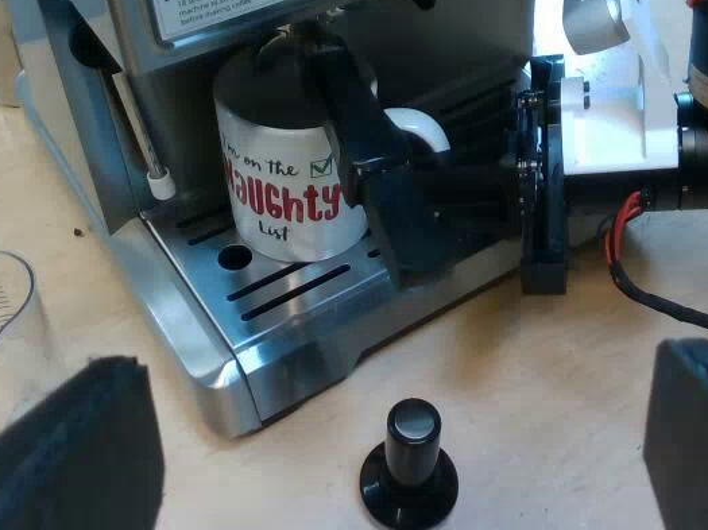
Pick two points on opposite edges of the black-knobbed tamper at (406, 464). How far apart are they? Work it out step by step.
Physical size ≈ 4.5 cm
Endpoints: (363, 464), (452, 464)
Size in pixels = 452 - 363 = 89 px
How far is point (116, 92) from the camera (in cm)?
41.0
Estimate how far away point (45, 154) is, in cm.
58.1
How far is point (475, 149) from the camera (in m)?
0.517
